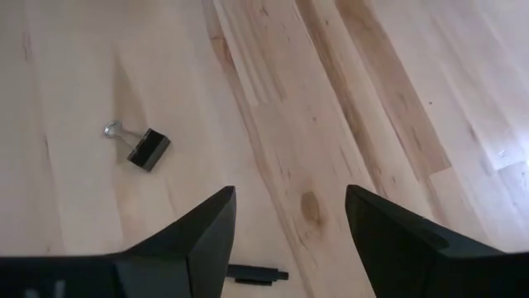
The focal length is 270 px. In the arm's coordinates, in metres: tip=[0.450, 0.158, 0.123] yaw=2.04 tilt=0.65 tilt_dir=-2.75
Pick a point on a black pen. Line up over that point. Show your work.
Black pen: pixel (257, 273)
Going straight down, the gripper lands at: (273, 212)
Gap right in the picture ≈ -0.013 m
Gap up in the picture ≈ -0.048 m
Picture right, in the arm's axes = (cos(yaw), sin(yaw)) = (cos(2.04), sin(2.04)) = (-0.452, 0.892)
Picture up, in the arm's axes = (-sin(yaw), cos(yaw)) = (-0.892, -0.452)
Move = gap right × picture right + gap up × picture up = -0.013 × (-0.452, 0.892) + (-0.048) × (-0.892, -0.452) = (0.049, 0.010) m
New position = tip + move = (0.450, 0.158) + (0.049, 0.010) = (0.499, 0.168) m
Length of the move = √(0.049² + 0.010²) = 0.050 m
Lined up before moving (within 0.02 m)? 0.050 ≥ 0.02, so no
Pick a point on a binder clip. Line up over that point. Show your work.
Binder clip: pixel (141, 146)
Going straight down, the gripper lands at: (273, 212)
Gap right in the picture ≈ -0.111 m
Gap up in the picture ≈ 0.051 m
Picture right, in the arm's axes = (cos(yaw), sin(yaw)) = (cos(2.04), sin(2.04)) = (-0.452, 0.892)
Picture up, in the arm's axes = (-sin(yaw), cos(yaw)) = (-0.892, -0.452)
Move = gap right × picture right + gap up × picture up = -0.111 × (-0.452, 0.892) + 0.051 × (-0.892, -0.452) = (0.005, -0.122) m
New position = tip + move = (0.450, 0.158) + (0.005, -0.122) = (0.455, 0.036) m
Length of the move = √(0.005² + (-0.122)²) = 0.122 m
Lined up before moving (within 0.02 m)? 0.122 ≥ 0.02, so no
